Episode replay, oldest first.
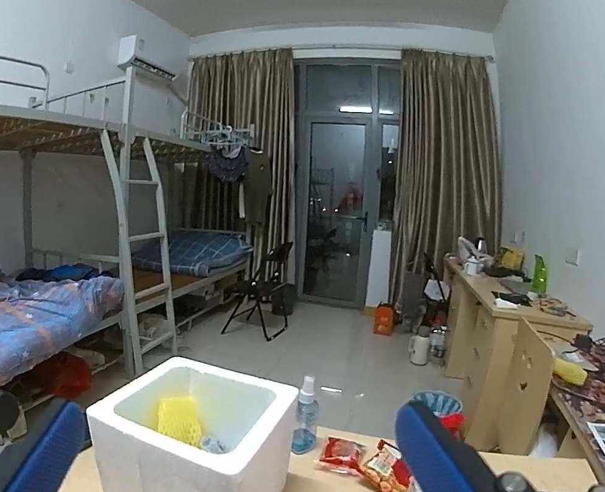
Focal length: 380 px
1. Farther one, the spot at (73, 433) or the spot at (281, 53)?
spot at (281, 53)
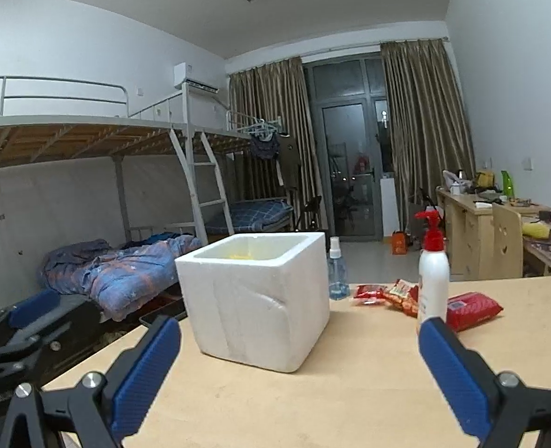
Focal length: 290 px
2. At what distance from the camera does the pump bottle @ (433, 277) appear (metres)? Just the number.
0.31
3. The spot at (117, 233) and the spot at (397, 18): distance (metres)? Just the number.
4.18
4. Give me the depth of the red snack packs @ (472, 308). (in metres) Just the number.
0.36
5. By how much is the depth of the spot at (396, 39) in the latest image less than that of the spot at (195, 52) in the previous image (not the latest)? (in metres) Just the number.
0.89
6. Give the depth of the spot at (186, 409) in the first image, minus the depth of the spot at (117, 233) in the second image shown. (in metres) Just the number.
-1.99
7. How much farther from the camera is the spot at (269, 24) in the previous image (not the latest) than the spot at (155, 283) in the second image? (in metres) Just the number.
2.18
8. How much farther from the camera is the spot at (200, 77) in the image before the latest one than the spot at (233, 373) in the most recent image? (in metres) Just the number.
3.54
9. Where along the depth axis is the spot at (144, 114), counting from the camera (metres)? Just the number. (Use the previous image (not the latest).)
3.29
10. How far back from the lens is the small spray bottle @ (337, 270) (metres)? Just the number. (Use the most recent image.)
0.56
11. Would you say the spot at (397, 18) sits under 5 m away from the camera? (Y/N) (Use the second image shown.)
Y
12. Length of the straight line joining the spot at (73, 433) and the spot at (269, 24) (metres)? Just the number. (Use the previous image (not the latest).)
4.35
